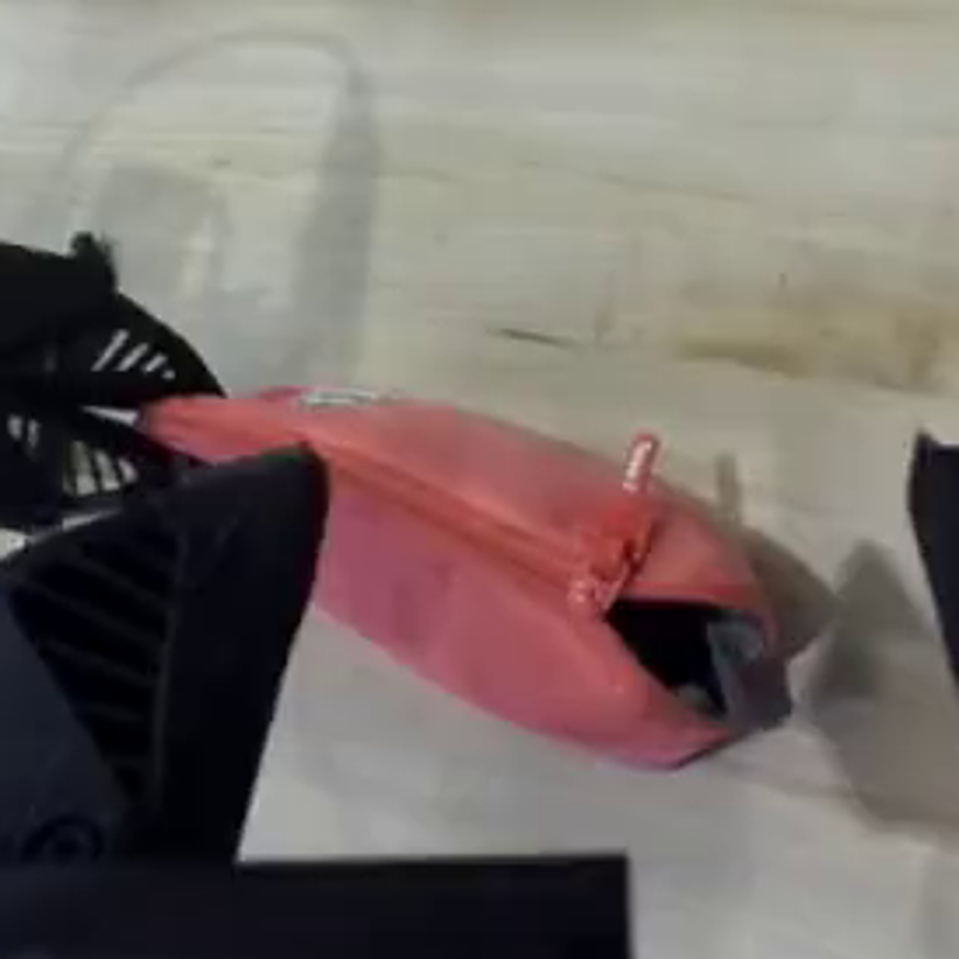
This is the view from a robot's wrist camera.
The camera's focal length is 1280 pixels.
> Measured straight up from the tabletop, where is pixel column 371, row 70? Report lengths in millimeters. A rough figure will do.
It's 0 millimetres up.
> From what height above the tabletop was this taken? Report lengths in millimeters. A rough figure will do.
It's 426 millimetres up.
